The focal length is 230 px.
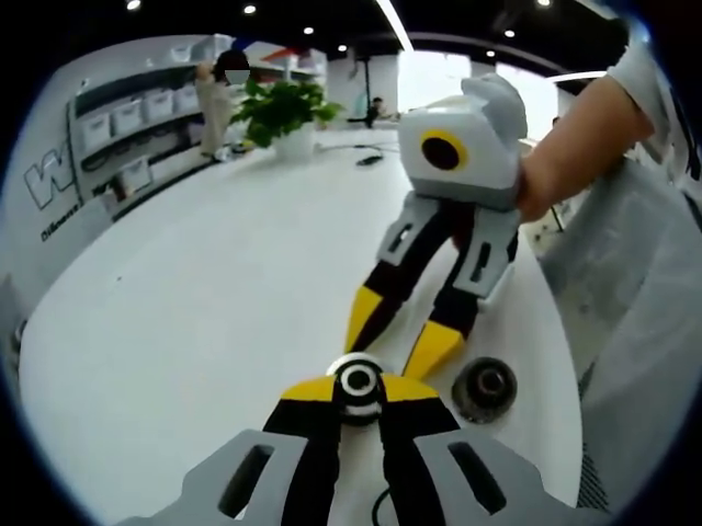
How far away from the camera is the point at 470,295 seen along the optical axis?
0.380 feet

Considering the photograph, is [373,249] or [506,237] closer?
[506,237]

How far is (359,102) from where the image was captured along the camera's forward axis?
163.3 cm

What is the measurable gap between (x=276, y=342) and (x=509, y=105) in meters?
0.22

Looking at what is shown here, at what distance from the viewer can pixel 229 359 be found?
0.15 meters

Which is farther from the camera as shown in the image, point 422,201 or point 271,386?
point 422,201

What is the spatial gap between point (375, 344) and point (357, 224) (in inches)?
7.16

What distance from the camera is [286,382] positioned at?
137mm

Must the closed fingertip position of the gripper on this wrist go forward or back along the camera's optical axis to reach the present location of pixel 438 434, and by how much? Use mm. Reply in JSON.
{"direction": "back", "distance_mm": 62}

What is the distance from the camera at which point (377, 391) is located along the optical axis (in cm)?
11.6

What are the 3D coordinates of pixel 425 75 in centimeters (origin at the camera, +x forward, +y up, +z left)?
(309.1, 363.0, -127.8)

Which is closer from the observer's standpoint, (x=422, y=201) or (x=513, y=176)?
(x=513, y=176)

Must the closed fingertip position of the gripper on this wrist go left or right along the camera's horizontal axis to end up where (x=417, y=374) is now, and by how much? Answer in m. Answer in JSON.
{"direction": "right", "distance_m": 0.029}

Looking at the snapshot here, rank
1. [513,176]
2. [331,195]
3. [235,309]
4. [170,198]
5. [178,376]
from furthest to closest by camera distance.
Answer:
[170,198]
[331,195]
[235,309]
[178,376]
[513,176]

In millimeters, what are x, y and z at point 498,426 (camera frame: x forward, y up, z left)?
(100, -99, -89)

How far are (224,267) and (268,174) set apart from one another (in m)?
0.43

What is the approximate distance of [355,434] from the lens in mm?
110

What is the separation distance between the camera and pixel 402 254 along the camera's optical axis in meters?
0.15

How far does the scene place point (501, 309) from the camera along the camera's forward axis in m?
0.18

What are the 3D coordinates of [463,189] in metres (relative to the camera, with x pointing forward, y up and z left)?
(0.129, 0.050, -0.067)

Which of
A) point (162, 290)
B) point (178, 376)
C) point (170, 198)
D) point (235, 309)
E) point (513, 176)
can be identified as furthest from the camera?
point (170, 198)

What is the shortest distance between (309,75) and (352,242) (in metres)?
4.16

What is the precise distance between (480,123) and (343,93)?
4.75 metres

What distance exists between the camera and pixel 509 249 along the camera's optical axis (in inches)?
4.63

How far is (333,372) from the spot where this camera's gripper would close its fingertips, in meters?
0.02

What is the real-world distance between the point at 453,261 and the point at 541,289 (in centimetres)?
10.7

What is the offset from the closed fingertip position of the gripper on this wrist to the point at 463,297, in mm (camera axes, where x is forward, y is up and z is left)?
(2, 43, -55)
